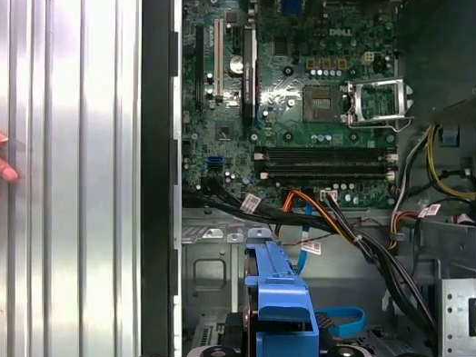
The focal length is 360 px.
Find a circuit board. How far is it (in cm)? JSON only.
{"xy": [315, 49], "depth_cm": 41.4}
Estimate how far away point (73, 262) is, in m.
0.41
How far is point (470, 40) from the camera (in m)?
0.30
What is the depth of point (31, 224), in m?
0.41
